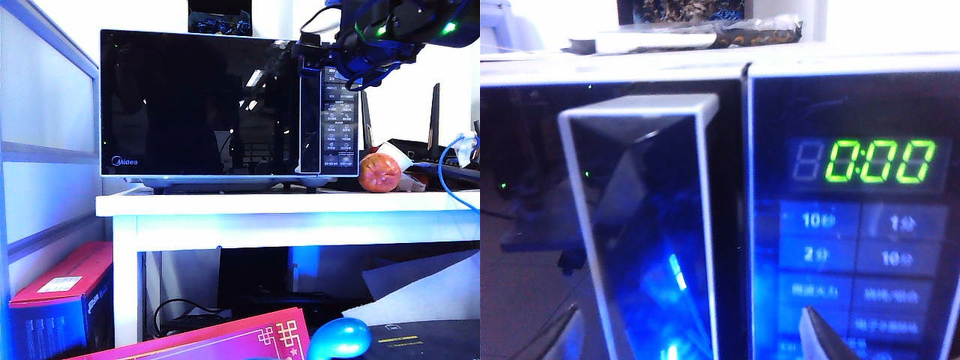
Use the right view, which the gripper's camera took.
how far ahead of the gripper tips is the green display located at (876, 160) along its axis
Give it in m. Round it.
0.04
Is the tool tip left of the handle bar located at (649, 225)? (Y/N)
N
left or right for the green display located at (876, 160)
right
